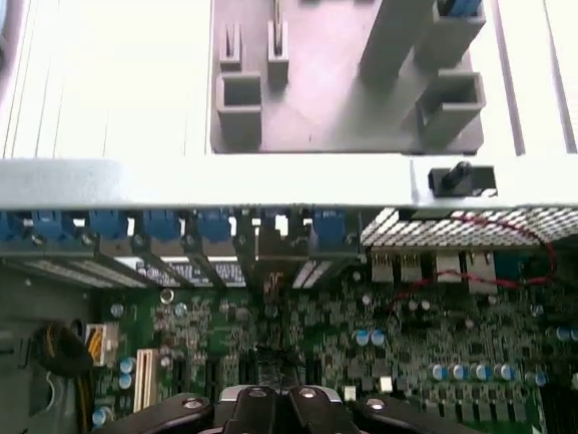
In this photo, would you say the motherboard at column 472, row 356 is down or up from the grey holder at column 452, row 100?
down
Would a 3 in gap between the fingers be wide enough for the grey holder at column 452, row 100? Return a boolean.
true
